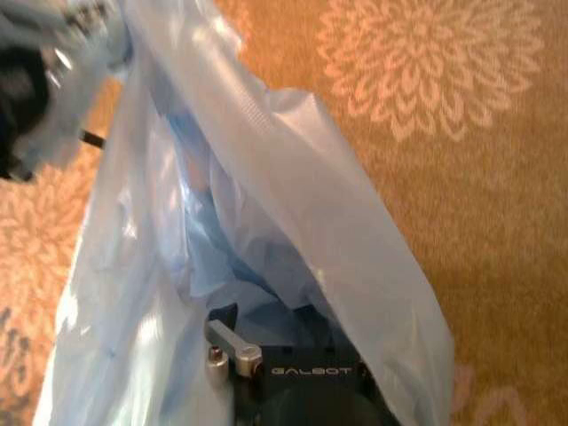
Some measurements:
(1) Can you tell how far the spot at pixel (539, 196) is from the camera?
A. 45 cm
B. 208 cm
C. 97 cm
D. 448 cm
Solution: A. 45 cm
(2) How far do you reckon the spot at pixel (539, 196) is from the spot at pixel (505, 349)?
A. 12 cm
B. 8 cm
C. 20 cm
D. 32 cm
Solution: C. 20 cm
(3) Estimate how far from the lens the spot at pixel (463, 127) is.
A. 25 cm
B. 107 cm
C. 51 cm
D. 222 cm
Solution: C. 51 cm
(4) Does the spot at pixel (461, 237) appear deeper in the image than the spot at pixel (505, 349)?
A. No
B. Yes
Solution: B. Yes
